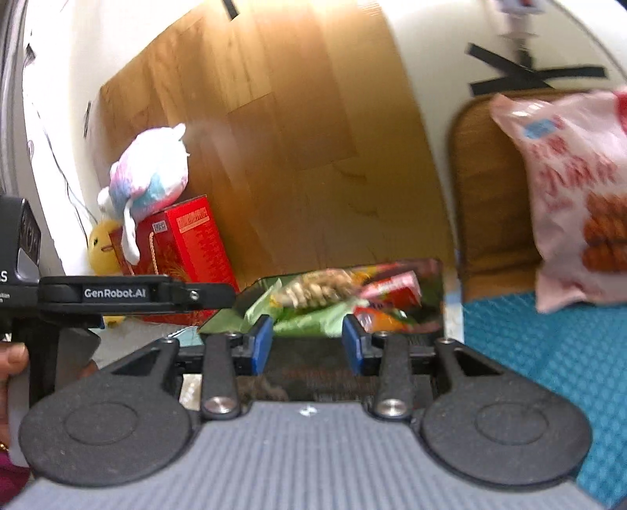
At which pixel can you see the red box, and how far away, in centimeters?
[184,251], 40.5 centimeters

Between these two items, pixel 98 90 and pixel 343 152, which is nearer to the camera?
pixel 343 152

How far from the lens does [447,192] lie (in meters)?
0.32

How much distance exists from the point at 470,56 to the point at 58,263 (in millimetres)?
961

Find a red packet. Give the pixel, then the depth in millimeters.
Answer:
(392, 292), 236 millimeters

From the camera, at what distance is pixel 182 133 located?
0.41 m

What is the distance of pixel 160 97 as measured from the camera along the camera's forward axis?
430 millimetres

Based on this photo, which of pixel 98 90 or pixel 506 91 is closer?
pixel 506 91

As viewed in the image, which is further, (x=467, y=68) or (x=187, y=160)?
(x=187, y=160)

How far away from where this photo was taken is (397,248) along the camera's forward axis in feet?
1.23

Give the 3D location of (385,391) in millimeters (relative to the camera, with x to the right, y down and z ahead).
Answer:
(19, 33, 60)

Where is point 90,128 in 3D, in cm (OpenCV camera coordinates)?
(-53.8, -30.2, 53.7)

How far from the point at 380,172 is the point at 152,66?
45.6cm

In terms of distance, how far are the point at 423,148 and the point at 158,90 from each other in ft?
1.50

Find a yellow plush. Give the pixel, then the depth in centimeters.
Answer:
[103,247], 47.2 centimeters

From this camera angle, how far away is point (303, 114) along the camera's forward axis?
0.34 m

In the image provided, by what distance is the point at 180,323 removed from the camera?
1.473ft

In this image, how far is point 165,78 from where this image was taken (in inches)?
16.11

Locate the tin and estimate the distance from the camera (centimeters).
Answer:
(439,283), 21.2 centimeters

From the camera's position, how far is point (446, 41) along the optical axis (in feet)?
0.82

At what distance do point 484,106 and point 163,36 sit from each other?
0.52 metres
